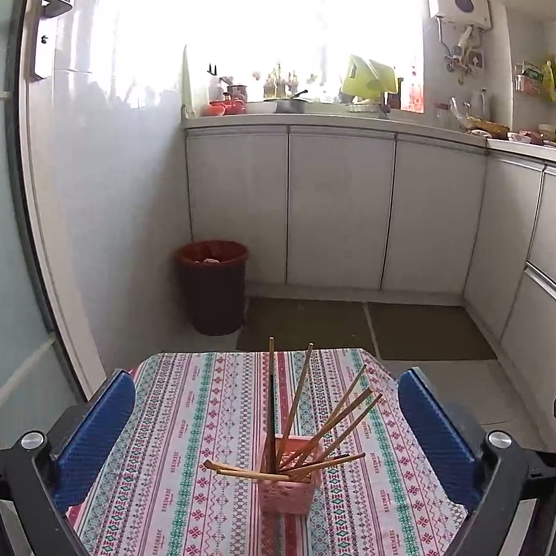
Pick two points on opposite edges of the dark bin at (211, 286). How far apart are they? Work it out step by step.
Real span ~ 37.4 cm
Edge pixels: (210, 239), (210, 336)
Span in the image = 336 - 239 = 97 px
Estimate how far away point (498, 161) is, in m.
0.928
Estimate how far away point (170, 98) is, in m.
0.968
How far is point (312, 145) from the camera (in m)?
1.110
